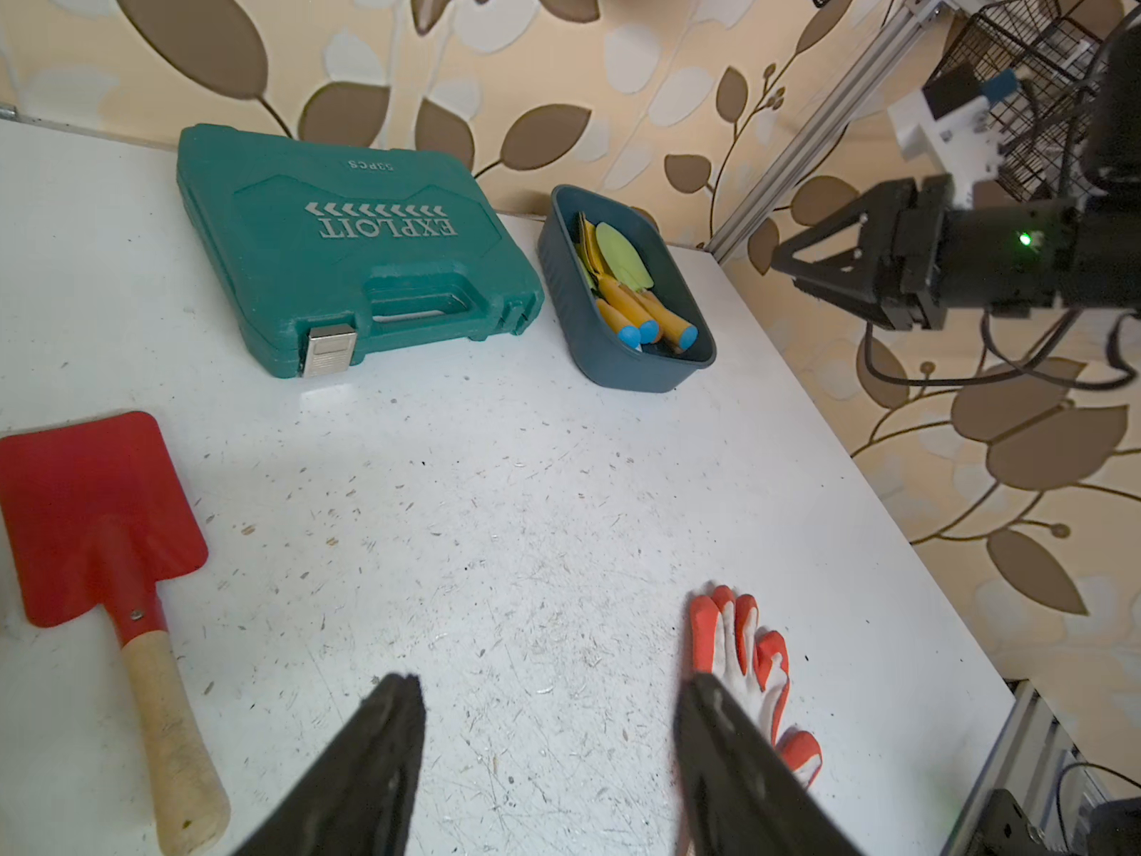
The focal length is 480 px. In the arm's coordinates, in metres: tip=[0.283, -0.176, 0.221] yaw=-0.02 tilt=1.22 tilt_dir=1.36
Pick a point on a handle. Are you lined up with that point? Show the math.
Handle: at (185, 782)
Spot straight below the gripper: (352, 796)
Gap right in the image ~ -0.071 m
Gap up in the image ~ -0.001 m
Image right, in the arm's axes = (cos(yaw), sin(yaw)) = (cos(-0.02), sin(-0.02)) = (1.000, -0.020)
Image up, in the arm's axes = (-sin(yaw), cos(yaw)) = (0.020, 1.000)
Move = gap right * image right + gap up * image up = -0.071 * (1.000, -0.020) + (-0.001) * (0.020, 1.000) = (-0.071, 0.000) m
Target = tip + move = (0.283, -0.176) + (-0.071, 0.000) = (0.212, -0.176) m
Length of the move = sqrt((-0.071)**2 + 0.000**2) = 0.071 m
Lined up (within 0.02 m)? 0.071 >= 0.02, so no
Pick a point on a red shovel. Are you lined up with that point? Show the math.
Red shovel: at (104, 533)
Spot straight below the gripper: (352, 796)
Gap right in the image ~ -0.148 m
Gap up in the image ~ 0.094 m
Image right, in the arm's axes = (cos(yaw), sin(yaw)) = (cos(-0.02), sin(-0.02)) = (1.000, -0.020)
Image up, in the arm's axes = (-sin(yaw), cos(yaw)) = (0.020, 1.000)
Move = gap right * image right + gap up * image up = -0.148 * (1.000, -0.020) + 0.094 * (0.020, 1.000) = (-0.146, 0.097) m
Target = tip + move = (0.283, -0.176) + (-0.146, 0.097) = (0.137, -0.079) m
Length of the move = sqrt((-0.146)**2 + 0.097**2) = 0.175 m
Lined up (within 0.02 m)? 0.175 >= 0.02, so no
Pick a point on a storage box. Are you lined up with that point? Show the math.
Storage box: at (650, 369)
Spot straight below the gripper: (352, 796)
Gap right in the image ~ 0.193 m
Gap up in the image ~ 0.327 m
Image right, in the arm's axes = (cos(yaw), sin(yaw)) = (cos(-0.02), sin(-0.02)) = (1.000, -0.020)
Image up, in the arm's axes = (-sin(yaw), cos(yaw)) = (0.020, 1.000)
Move = gap right * image right + gap up * image up = 0.193 * (1.000, -0.020) + 0.327 * (0.020, 1.000) = (0.200, 0.323) m
Target = tip + move = (0.283, -0.176) + (0.200, 0.323) = (0.483, 0.147) m
Length of the move = sqrt(0.200**2 + 0.323**2) = 0.380 m
Lined up (within 0.02 m)? 0.380 >= 0.02, so no
